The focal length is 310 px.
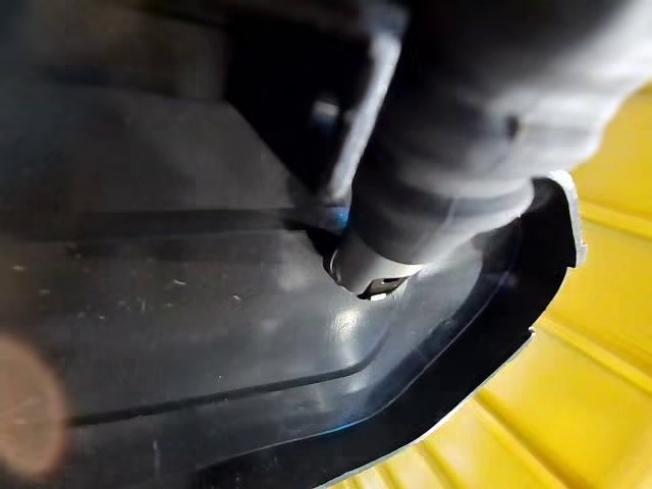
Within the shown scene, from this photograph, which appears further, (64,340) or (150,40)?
(64,340)

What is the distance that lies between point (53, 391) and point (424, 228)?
0.133m

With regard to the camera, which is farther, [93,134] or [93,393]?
[93,393]

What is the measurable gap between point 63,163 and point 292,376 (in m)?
0.109

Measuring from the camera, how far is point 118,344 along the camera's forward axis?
10.5cm

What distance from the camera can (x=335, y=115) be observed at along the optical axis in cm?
8.5

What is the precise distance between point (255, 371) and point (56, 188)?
90 mm

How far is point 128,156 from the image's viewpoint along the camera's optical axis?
0.085 metres

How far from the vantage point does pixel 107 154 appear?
0.083m

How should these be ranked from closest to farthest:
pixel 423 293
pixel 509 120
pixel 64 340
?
pixel 509 120, pixel 64 340, pixel 423 293

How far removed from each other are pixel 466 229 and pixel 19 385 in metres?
0.145

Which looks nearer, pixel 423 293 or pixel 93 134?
pixel 93 134

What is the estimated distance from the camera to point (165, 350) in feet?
0.364

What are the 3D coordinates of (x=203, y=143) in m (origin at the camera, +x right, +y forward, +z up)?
(-0.037, 0.088, 0.031)

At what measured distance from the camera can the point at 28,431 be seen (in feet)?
0.344

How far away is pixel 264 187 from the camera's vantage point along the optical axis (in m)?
0.097

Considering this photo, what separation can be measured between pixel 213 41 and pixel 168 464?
0.509 ft

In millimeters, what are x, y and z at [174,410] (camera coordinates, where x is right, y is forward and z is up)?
(-63, 121, -61)

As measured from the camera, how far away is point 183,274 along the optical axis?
0.102 meters

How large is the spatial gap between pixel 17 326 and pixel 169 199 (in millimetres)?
62

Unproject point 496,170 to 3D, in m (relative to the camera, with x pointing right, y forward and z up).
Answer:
(0.031, 0.059, 0.016)

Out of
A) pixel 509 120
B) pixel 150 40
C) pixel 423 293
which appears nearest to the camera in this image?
pixel 509 120

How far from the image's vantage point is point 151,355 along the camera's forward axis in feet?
0.361
